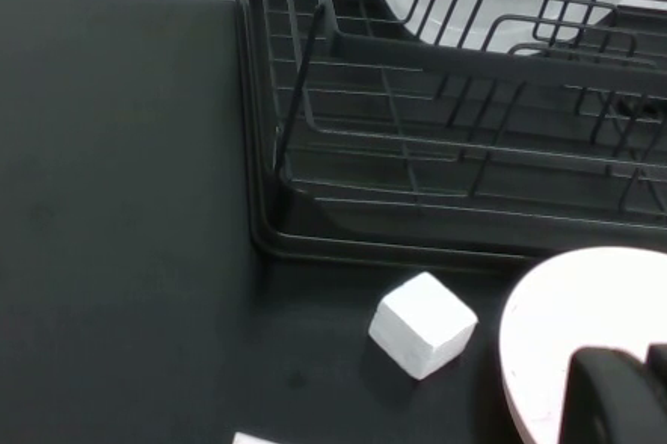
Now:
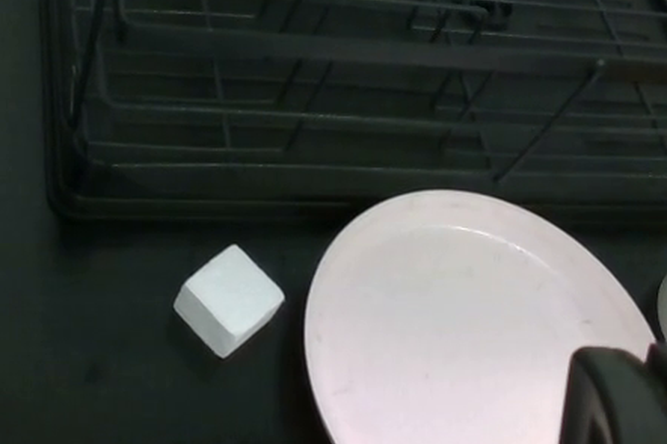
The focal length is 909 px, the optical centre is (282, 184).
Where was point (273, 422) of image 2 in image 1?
[473, 438]
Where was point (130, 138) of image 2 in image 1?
[323, 193]
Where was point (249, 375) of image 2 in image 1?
[446, 396]
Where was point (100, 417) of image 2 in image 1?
[305, 417]
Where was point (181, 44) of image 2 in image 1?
[386, 58]
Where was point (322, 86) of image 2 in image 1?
[496, 165]
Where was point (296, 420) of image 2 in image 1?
[496, 439]
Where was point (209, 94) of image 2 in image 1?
[391, 166]
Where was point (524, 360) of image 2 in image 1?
out of view
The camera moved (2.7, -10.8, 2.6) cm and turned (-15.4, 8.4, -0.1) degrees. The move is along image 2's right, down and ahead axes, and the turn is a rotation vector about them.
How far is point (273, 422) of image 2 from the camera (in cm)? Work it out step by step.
Match in image 1: (473, 438)
Lens distortion: small
Corrected for the turn = (473, 438) rotated by (15.4, -8.4, 0.1) degrees = (332, 185)
Parallax in y = 185 - 422 = -237 px
Pixels from centre = 185 - 184 = 1 px
Depth = (focal length · move down - pixels from centre · move ahead) / parallax = (909 · (-10.8) - 1 · 2.6) / (-237) = (-9817.2 - 2.6) / (-237) = -9819.8 / (-237) = 41.4 cm
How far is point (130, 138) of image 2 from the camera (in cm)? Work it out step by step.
Match in image 1: (323, 193)
Lens distortion: small
Corrected for the turn = (323, 193) rotated by (15.4, -8.4, 0.1) degrees = (188, -58)
Parallax in y = -58 - 138 = -196 px
Pixels from centre = -58 - 184 = -242 px
Depth = (focal length · move down - pixels from centre · move ahead) / parallax = (909 · (-10.8) - (-242) · 2.6) / (-196) = (-9817.2 - (-629.2)) / (-196) = -9188 / (-196) = 46.9 cm
